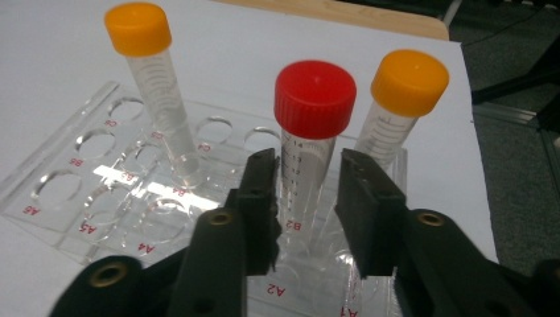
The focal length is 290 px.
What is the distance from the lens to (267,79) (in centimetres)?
26.9

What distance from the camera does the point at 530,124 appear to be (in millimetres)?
1091

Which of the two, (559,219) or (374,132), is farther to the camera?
(559,219)

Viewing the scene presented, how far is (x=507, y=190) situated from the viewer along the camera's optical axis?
91.6cm

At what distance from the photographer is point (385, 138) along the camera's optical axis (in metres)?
0.090

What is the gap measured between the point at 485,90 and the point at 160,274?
133.8cm

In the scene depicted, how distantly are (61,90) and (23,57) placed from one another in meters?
0.073

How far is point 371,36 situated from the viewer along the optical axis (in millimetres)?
319

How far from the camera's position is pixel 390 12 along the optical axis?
0.390 metres

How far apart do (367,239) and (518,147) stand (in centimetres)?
127.2

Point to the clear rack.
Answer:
(99, 192)

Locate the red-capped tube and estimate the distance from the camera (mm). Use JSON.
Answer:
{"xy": [313, 132], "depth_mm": 65}

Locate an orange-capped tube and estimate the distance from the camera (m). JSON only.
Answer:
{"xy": [155, 86], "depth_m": 0.115}

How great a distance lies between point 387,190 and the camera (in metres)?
0.075

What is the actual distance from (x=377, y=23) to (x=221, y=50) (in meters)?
0.213

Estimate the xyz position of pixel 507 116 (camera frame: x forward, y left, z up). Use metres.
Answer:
(1.106, -0.891, 0.165)

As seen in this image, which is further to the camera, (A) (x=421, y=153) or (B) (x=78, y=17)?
(B) (x=78, y=17)

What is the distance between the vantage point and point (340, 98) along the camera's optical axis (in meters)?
0.060

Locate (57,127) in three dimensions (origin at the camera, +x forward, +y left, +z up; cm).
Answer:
(22.7, 17.7, 2.5)

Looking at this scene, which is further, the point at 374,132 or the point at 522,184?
the point at 522,184
